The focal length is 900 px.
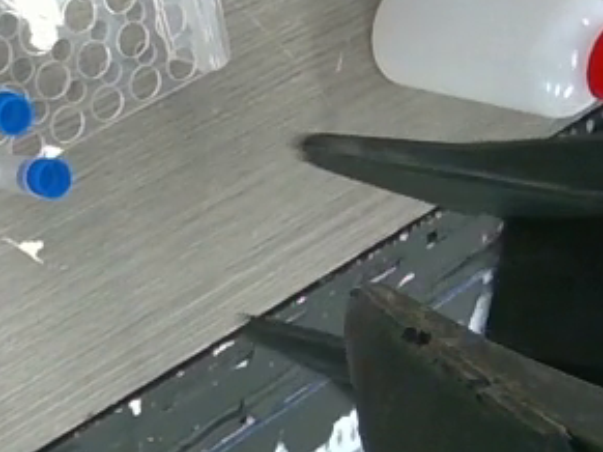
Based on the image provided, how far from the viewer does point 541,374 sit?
0.362ft

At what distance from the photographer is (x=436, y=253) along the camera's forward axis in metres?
0.582

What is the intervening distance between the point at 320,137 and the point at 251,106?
20.8 centimetres

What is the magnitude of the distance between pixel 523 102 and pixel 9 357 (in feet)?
0.861

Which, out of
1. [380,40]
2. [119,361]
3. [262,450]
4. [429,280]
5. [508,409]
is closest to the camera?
[508,409]

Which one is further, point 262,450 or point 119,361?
point 262,450

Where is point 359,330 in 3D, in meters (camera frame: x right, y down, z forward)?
(0.008, 0.016, 0.147)

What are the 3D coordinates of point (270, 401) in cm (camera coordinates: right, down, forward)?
(-2.0, 9.8, 51.6)

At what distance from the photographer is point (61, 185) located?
27.7cm

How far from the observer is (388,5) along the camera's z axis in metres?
0.479

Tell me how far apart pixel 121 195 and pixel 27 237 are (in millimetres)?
50

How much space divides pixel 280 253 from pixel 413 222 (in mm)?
107

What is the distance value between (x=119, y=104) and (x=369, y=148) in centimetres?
15.7

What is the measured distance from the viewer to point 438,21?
0.460 meters

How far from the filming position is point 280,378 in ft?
1.692

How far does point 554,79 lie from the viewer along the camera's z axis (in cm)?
42.5

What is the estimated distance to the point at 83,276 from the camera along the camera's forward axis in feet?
1.314

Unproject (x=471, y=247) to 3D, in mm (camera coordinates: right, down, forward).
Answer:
(102, 13, 605)

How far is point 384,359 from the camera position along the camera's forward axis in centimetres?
13.5

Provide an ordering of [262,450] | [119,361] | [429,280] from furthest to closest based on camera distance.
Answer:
[429,280] → [262,450] → [119,361]

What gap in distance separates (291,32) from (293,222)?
0.102m

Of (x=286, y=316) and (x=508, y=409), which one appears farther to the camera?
(x=286, y=316)
